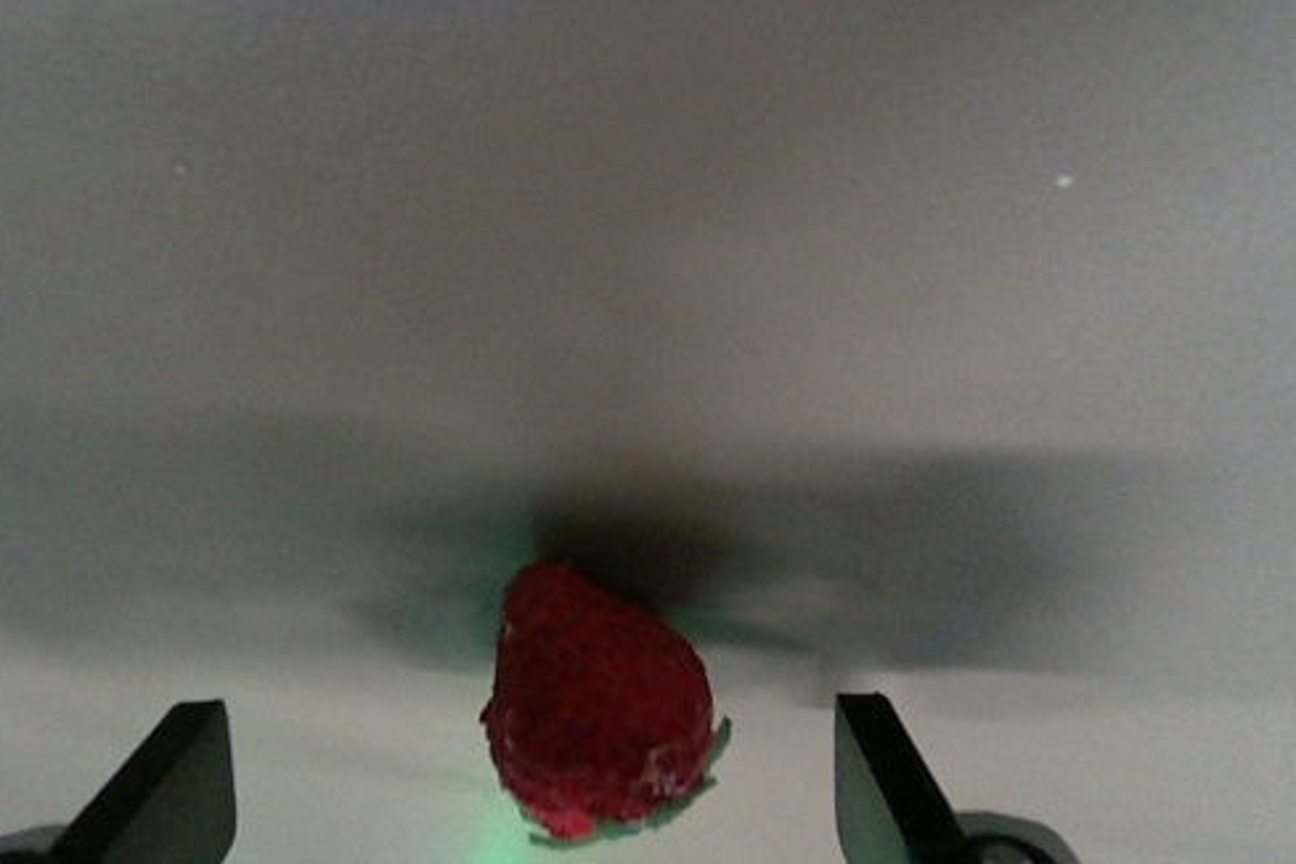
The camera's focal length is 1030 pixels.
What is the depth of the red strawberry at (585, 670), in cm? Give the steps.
Real span ≈ 3.4 cm
Edges: (552, 563), (631, 819)
Span in the image = √((631 - 552)² + (819 - 563)²) = 268 px
Distance = focal length · real span / span in the image = 1030 · 3.4 / 268 = 13.1 cm
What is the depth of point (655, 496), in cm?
12.6
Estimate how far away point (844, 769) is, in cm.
14.2
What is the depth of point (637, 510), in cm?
12.9
